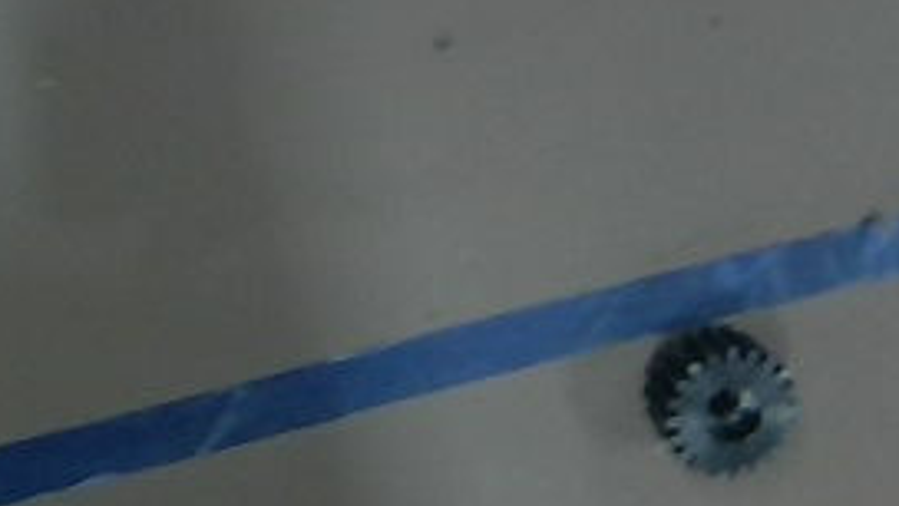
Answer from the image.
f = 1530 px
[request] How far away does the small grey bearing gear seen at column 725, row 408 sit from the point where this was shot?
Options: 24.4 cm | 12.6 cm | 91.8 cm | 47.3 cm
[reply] 24.4 cm
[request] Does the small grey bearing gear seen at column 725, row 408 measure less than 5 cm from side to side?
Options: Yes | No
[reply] Yes
